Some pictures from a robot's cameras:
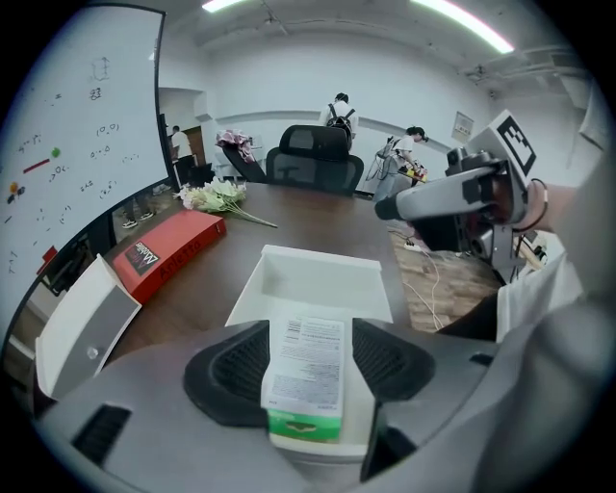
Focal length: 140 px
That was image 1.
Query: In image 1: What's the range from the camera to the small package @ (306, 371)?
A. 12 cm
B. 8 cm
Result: A. 12 cm
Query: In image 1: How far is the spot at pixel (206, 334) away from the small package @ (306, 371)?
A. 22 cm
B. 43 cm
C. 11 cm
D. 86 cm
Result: C. 11 cm
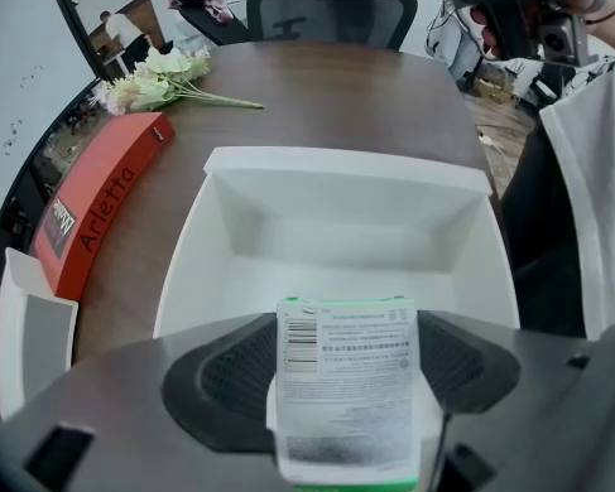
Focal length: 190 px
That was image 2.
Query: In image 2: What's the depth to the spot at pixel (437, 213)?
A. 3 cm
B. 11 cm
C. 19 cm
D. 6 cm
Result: B. 11 cm
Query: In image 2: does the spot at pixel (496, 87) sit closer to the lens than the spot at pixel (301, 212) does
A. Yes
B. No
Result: B. No
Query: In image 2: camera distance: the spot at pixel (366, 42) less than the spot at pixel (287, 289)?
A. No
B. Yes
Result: A. No
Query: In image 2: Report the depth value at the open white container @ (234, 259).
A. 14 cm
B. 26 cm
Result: A. 14 cm
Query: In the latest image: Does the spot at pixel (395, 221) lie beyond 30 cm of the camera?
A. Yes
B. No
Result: B. No
